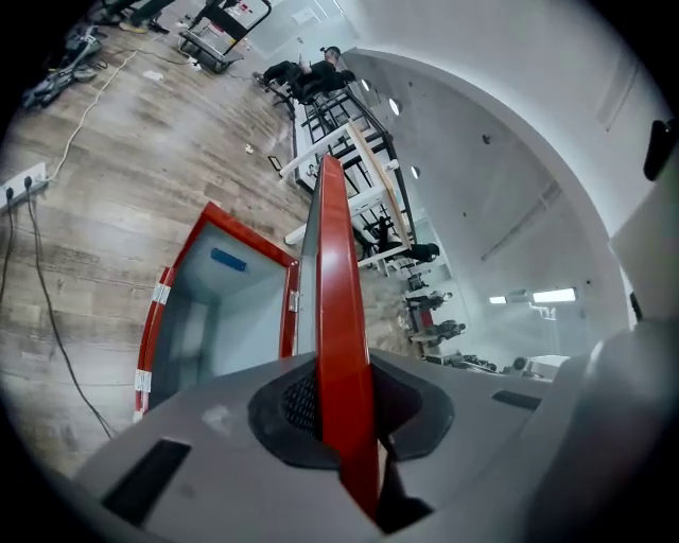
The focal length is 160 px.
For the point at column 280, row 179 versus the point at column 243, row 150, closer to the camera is the point at column 243, row 150.
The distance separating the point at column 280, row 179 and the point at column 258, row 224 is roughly 63.0 centimetres.
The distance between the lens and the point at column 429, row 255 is 190.3 centimetres.
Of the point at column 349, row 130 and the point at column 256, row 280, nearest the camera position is the point at column 256, row 280.
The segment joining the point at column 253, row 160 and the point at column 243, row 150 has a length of 11.0 centimetres.
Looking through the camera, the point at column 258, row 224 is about 88.5 centimetres away.
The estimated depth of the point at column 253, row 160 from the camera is 97.8 centimetres.
